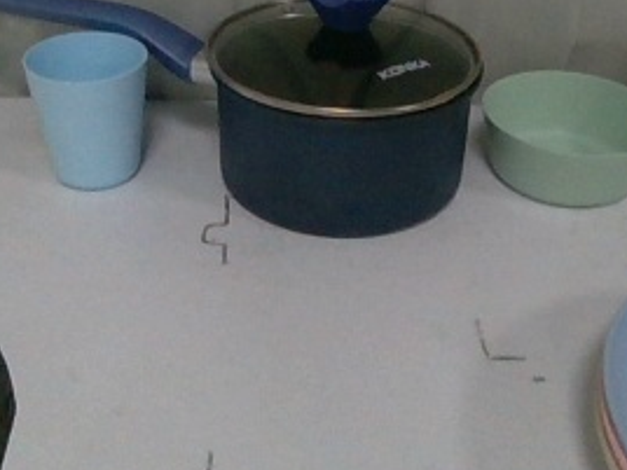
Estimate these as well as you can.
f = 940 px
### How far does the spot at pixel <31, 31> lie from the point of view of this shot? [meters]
0.653

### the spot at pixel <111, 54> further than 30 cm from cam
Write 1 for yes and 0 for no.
1

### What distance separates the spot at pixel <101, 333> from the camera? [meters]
0.493

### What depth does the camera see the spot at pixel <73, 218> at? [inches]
22.7

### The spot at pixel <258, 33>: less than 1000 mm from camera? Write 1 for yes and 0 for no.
1

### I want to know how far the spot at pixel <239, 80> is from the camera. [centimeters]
53.3

